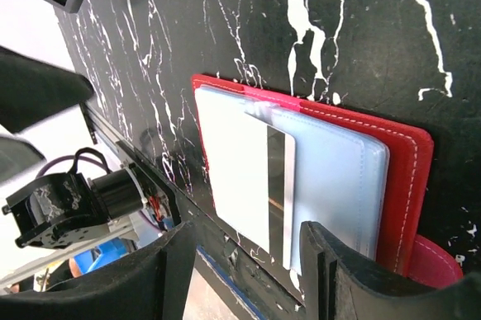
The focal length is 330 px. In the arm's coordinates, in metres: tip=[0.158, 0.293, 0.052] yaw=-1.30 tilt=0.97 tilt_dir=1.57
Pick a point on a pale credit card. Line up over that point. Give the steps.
Pale credit card: pixel (243, 174)
Spot straight below the gripper: (291, 204)
Error right in the image ~ -0.040 m
Error up in the image ~ -0.003 m
Image right, in the arm's axes = (cos(yaw), sin(yaw)) = (cos(-1.30), sin(-1.30)) = (0.267, -0.964)
Image up, in the arm's axes = (-sin(yaw), cos(yaw)) = (0.964, 0.267)
Move = error right * image right + error up * image up = -0.040 * (0.267, -0.964) + (-0.003) * (0.964, 0.267) = (-0.014, 0.038) m
New position = tip + move = (0.158, 0.293) + (-0.014, 0.038) = (0.144, 0.331) m
Length of the move = sqrt((-0.014)**2 + 0.038**2) = 0.040 m
Lined up already (within 0.02 m)? 0.040 >= 0.02, so no
